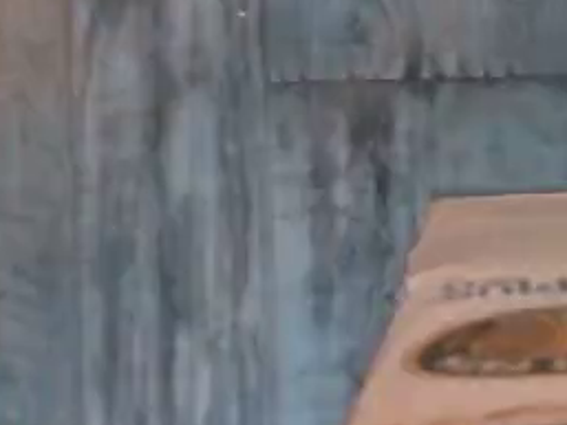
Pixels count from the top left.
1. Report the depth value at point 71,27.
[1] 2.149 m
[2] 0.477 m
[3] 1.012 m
2
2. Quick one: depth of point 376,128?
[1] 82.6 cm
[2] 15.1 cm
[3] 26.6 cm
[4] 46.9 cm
4
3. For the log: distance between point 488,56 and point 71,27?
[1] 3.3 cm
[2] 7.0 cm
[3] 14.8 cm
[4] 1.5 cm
3
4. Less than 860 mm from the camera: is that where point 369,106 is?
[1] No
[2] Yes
2
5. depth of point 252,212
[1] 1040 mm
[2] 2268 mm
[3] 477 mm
3
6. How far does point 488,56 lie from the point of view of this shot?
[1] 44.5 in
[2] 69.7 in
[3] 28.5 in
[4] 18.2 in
4
